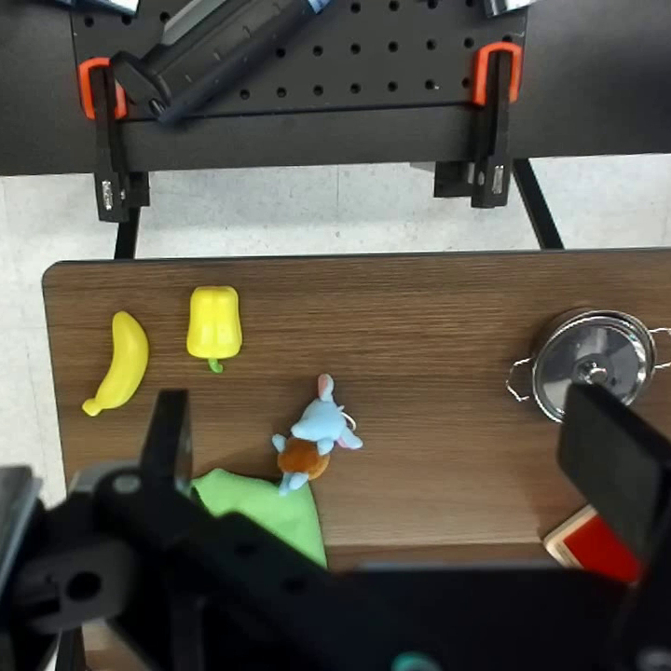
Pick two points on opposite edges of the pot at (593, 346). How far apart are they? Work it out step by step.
Physical size ≈ 10.5 cm
Edge pixels: (542, 411), (636, 318)
Size in pixels = sqrt((636 - 542)^2 + (411 - 318)^2) = 132 px
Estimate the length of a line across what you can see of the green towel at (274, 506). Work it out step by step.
Physical size ≈ 11.9 cm
Edge pixels: (207, 474), (319, 528)
Size in pixels = sqrt((319 - 207)^2 + (528 - 474)^2) = 124 px
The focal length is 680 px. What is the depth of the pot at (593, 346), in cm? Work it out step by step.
Distance = focal length * physical size / size in pixels = 680 * 10.5 / 132 = 54.1 cm
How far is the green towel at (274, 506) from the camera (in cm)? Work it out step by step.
Distance = focal length * physical size / size in pixels = 680 * 11.9 / 124 = 65.3 cm
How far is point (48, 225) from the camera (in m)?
1.241
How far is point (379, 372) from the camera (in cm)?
60.2
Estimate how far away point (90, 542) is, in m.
0.108
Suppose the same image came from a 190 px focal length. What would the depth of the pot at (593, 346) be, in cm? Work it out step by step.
Distance = focal length * physical size / size in pixels = 190 * 10.5 / 132 = 15.1 cm
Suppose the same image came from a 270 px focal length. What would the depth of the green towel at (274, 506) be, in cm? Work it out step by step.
Distance = focal length * physical size / size in pixels = 270 * 11.9 / 124 = 25.9 cm
